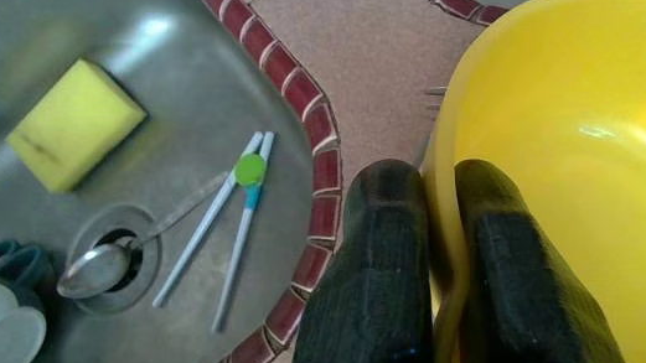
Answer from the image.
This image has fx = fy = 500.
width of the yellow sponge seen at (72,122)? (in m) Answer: 0.068 m
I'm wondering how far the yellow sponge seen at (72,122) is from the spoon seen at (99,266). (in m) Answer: 0.119 m
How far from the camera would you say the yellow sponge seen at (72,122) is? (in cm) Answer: 40.2 cm
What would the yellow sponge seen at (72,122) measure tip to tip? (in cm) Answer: 9.7 cm
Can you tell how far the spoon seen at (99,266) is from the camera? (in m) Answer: 0.390 m
